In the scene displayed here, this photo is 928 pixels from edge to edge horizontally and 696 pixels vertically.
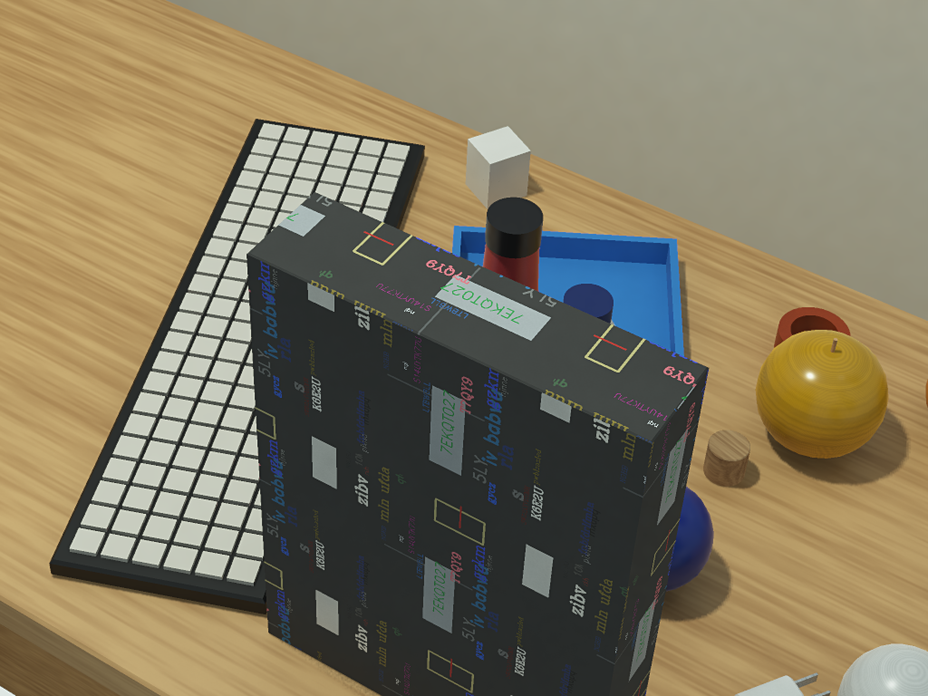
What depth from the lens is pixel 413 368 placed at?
82.1cm

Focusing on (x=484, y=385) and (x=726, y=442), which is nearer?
(x=484, y=385)

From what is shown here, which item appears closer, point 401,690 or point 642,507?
point 642,507

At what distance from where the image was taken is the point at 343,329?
2.729ft

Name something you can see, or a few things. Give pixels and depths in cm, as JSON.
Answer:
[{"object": "keyboard", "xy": [198, 390], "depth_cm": 115.4}, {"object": "block", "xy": [497, 166], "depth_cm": 129.3}]

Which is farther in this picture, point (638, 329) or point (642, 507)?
point (638, 329)

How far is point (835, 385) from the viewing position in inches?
43.53

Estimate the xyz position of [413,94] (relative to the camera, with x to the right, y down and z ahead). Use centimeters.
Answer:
(-4.8, -24.4, 174.9)

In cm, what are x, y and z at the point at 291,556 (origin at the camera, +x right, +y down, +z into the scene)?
(-9.3, 11.2, 97.8)

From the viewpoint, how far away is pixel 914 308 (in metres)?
1.569

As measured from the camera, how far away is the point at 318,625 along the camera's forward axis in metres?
1.006

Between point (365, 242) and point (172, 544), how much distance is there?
30.4 centimetres

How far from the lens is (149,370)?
1168 millimetres

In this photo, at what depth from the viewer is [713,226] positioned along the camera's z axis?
1639 millimetres

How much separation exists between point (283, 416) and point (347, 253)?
4.15 inches

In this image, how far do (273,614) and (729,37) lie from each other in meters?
0.710

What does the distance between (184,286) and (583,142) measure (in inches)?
21.72

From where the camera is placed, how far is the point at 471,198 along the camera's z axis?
4.346ft
